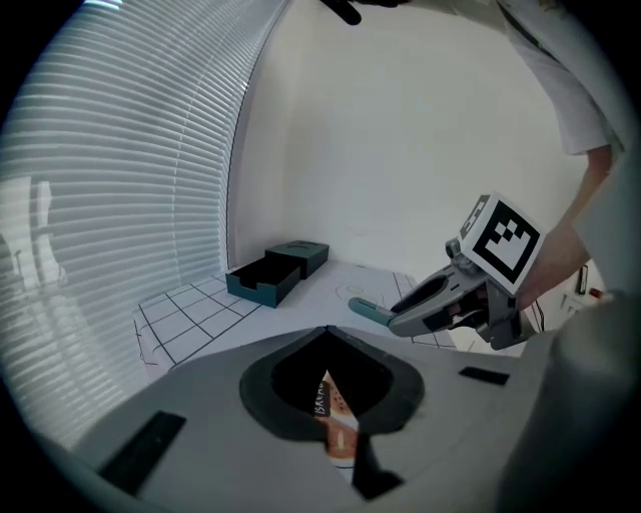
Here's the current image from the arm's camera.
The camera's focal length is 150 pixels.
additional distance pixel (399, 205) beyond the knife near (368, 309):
32.7 centimeters
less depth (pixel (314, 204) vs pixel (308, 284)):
pixel (308, 284)
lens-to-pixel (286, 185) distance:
62.6 centimeters
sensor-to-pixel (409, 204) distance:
50.8 centimeters
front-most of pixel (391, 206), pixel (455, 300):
pixel (455, 300)
